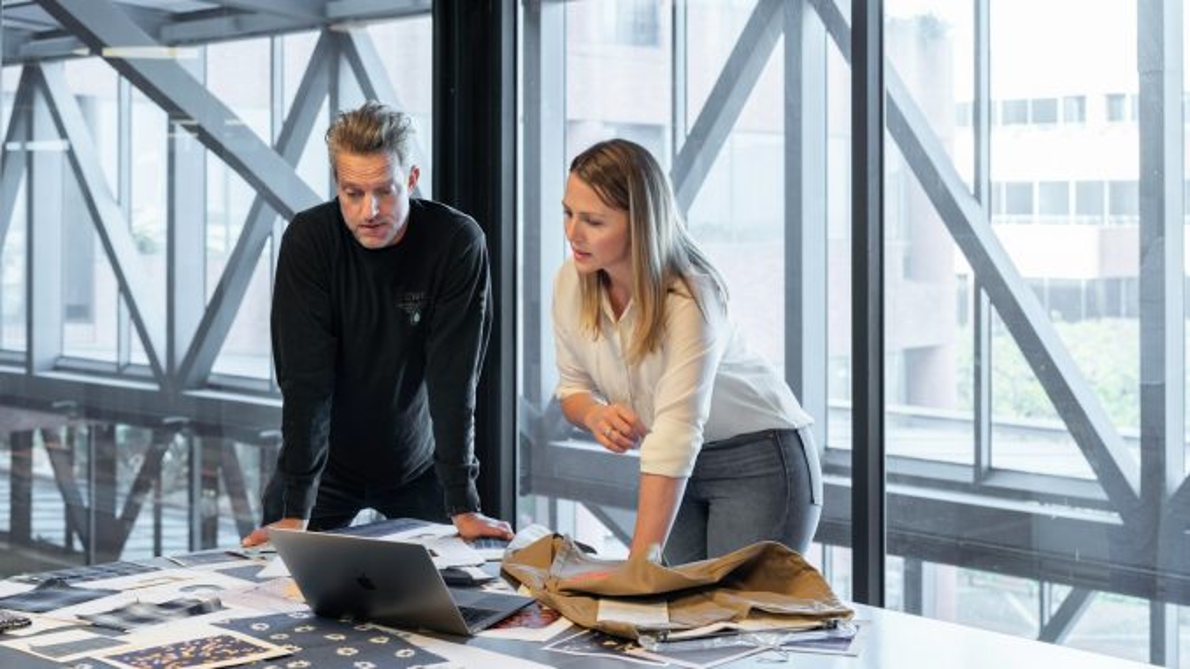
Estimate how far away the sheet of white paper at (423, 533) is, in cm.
282.2
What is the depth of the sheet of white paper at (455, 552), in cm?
263.3
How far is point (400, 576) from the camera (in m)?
2.172
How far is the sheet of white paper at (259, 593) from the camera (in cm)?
234.5
